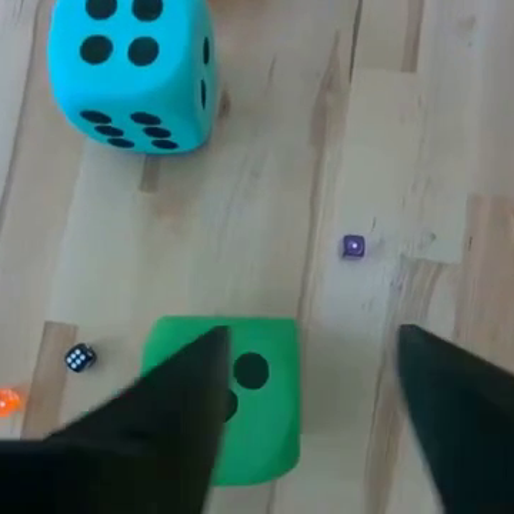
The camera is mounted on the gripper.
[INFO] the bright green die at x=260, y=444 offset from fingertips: 1.7 cm left, then 9.6 cm down, then 7.4 cm forward
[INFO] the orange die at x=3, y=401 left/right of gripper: left
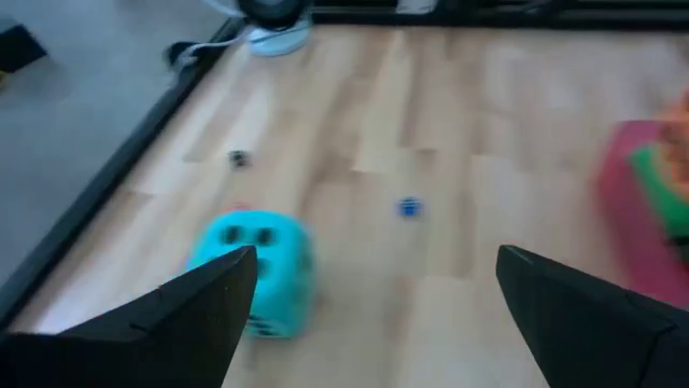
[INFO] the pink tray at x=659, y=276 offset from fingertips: 21.7 cm right, then 8.5 cm down, then 12.1 cm forward
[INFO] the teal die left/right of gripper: left
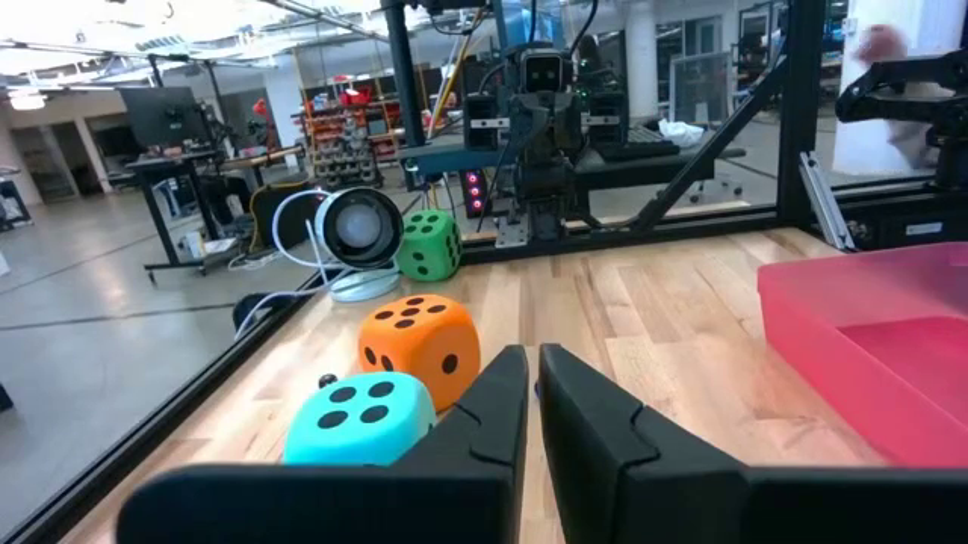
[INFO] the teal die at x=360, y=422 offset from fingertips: 8.4 cm left, then 11.9 cm down, then 13.8 cm forward
